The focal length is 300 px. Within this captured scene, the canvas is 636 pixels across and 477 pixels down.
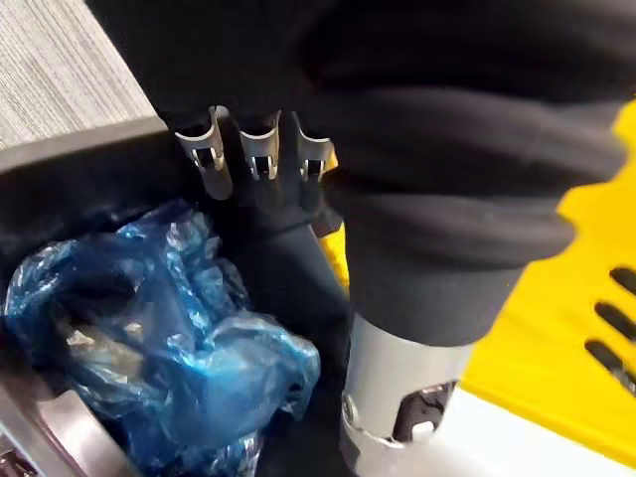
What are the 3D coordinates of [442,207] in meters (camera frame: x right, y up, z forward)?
(0.028, 0.010, 0.071)

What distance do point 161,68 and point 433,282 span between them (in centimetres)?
9.4

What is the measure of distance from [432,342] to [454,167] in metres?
0.066

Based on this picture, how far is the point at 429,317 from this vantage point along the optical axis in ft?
0.307

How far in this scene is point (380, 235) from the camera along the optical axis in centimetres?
8.0

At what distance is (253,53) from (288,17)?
14mm

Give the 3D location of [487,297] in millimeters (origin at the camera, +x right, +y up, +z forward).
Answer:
(46, -14, 86)

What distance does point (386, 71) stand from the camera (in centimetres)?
6.1

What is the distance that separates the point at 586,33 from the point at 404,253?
54 millimetres

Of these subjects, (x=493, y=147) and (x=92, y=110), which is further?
(x=92, y=110)

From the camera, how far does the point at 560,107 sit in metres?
0.062

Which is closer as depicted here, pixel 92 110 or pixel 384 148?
pixel 384 148

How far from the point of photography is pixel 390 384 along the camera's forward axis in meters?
0.152

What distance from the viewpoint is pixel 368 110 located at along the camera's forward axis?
0.065 m

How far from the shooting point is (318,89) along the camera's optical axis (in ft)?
0.232

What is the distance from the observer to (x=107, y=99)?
1.539 feet

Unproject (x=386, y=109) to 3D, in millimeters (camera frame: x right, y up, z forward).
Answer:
(13, 29, 63)

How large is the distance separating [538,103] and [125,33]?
9.8cm

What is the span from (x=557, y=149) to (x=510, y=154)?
10 mm

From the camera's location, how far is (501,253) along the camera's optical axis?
76 millimetres

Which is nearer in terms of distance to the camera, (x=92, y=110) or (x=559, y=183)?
(x=559, y=183)
